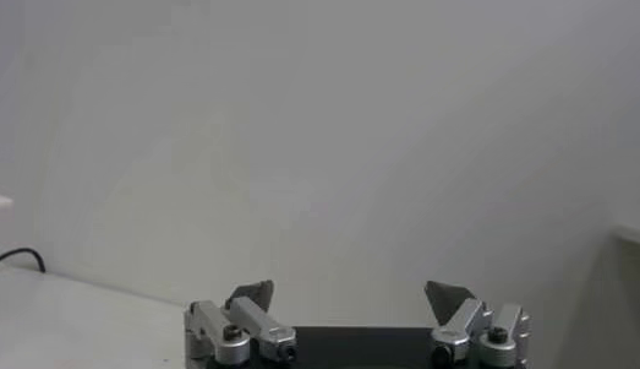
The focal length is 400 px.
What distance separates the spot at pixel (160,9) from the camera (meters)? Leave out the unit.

0.622

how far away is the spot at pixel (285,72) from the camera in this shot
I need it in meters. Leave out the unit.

0.598

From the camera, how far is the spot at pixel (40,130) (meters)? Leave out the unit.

0.656

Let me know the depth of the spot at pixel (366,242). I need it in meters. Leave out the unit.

0.601

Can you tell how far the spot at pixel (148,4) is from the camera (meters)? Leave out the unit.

0.624

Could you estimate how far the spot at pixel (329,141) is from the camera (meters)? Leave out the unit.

0.596

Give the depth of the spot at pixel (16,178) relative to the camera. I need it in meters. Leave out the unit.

0.664

